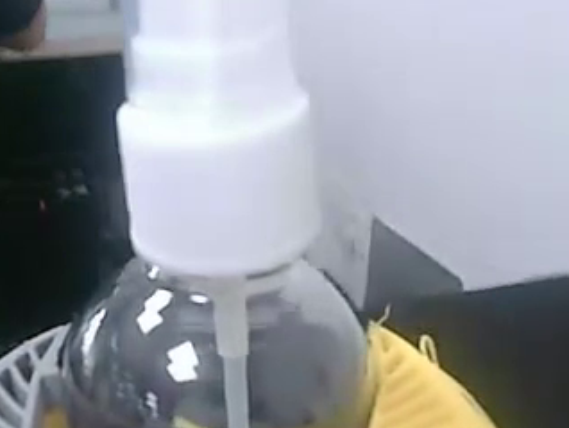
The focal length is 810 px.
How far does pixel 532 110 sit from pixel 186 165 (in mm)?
1030

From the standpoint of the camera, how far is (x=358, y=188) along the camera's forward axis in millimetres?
1512

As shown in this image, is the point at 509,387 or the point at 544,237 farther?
the point at 544,237

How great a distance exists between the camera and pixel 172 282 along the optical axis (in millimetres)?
104

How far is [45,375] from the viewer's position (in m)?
0.109

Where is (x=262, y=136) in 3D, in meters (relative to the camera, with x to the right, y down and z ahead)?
(-0.003, -0.009, 0.096)

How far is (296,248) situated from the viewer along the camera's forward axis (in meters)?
0.104

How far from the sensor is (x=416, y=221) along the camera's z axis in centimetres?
135.1

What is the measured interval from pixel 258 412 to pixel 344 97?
1.415 meters

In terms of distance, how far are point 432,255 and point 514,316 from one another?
80.3 cm

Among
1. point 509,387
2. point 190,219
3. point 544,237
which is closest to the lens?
point 190,219

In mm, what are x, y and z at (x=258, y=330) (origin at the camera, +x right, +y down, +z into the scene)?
(-3, 15, 103)

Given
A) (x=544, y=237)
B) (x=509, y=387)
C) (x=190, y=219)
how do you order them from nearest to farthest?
(x=190, y=219) < (x=509, y=387) < (x=544, y=237)

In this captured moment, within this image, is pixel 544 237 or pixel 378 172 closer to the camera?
pixel 544 237

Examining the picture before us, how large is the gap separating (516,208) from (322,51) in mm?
560

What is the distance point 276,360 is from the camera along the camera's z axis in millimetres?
103

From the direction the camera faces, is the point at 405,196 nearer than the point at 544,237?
No

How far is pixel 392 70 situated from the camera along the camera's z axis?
1338mm

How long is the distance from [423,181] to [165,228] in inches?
48.53

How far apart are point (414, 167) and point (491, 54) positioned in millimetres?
258

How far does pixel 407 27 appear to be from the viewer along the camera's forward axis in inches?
50.42

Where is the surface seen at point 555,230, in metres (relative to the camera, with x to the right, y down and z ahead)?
(0.334, 0.020, 1.063)

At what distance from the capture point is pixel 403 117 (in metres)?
1.333
